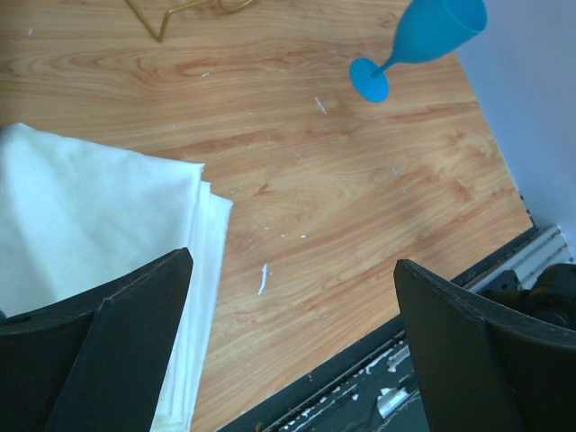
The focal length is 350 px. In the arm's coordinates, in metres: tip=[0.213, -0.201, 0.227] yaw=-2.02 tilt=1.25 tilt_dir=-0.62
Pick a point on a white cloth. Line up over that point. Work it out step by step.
White cloth: at (91, 211)
Where the gripper would land: (192, 302)
Gap right in the image ≈ -0.096 m
Gap up in the image ≈ 0.070 m
Image right, in the arm's axes = (cos(yaw), sin(yaw)) = (cos(-2.02), sin(-2.02)) = (-0.434, -0.901)
Image up, in the arm's axes = (-sin(yaw), cos(yaw)) = (0.901, -0.434)
Move = gap right × image right + gap up × image up = -0.096 × (-0.434, -0.901) + 0.070 × (0.901, -0.434) = (0.105, 0.056) m
Goal = tip + move = (0.213, -0.201) + (0.105, 0.056) = (0.318, -0.145) m
Distance to move = √(0.105² + 0.056²) = 0.119 m
Lined up already (within 0.02 m)? 0.119 ≥ 0.02, so no
